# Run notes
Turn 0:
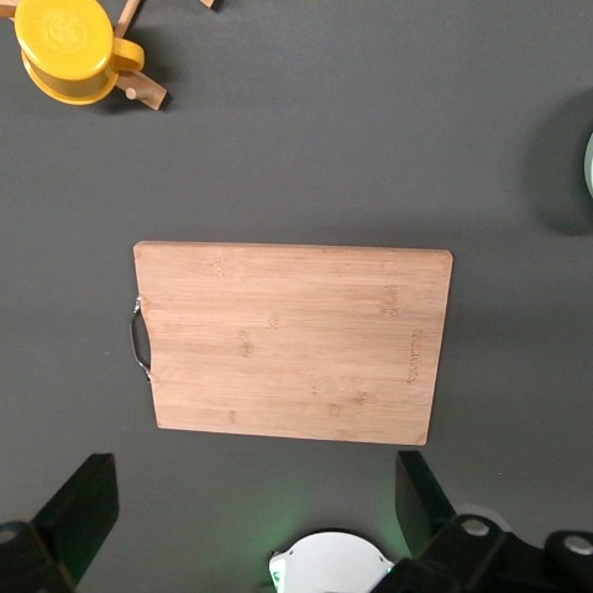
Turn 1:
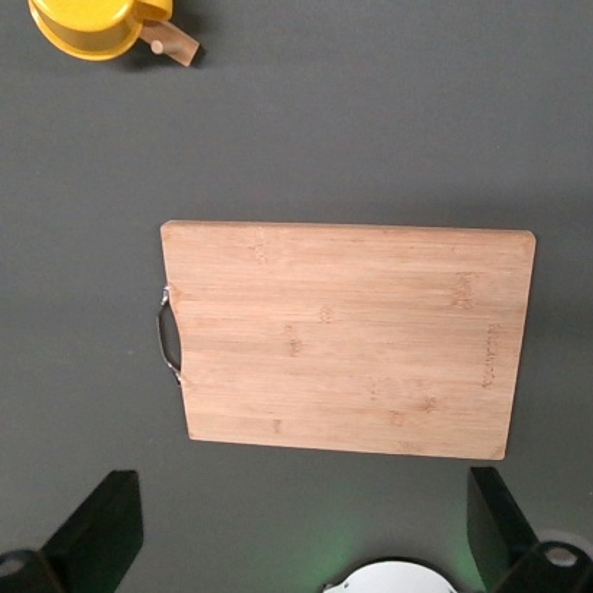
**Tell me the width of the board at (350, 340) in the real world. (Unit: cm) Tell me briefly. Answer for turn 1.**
Roughly 32.6 cm.

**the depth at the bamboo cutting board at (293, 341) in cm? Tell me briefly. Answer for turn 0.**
Maybe 53.1 cm.

